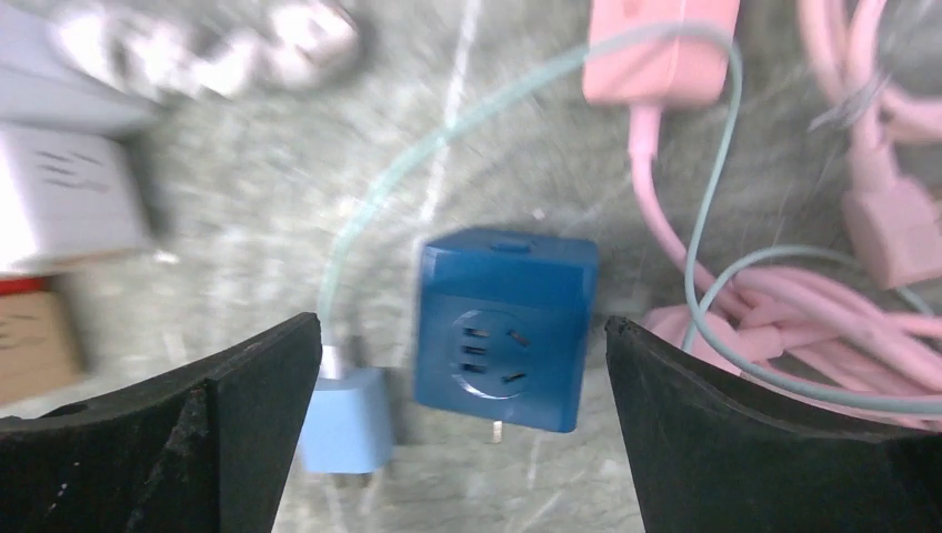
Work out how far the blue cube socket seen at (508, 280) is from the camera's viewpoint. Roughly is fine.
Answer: Its depth is about 16 centimetres.
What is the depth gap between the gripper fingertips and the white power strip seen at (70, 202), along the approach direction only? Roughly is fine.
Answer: That'd be 8 centimetres.
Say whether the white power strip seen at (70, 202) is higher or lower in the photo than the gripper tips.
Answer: In the photo, the white power strip seen at (70, 202) appears higher than the gripper tips.
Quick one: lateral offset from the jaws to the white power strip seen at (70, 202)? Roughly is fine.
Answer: Around 18 centimetres left.
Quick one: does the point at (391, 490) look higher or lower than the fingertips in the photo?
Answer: In the photo, the point at (391, 490) appears lower than the fingertips.
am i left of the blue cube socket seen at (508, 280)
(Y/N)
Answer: Y
